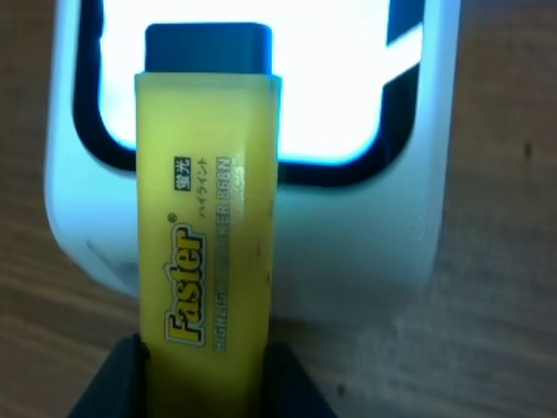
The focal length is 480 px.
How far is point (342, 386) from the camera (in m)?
0.142
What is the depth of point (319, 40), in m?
0.096
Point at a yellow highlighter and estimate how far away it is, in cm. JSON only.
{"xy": [207, 83], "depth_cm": 7.5}
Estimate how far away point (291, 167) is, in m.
0.096
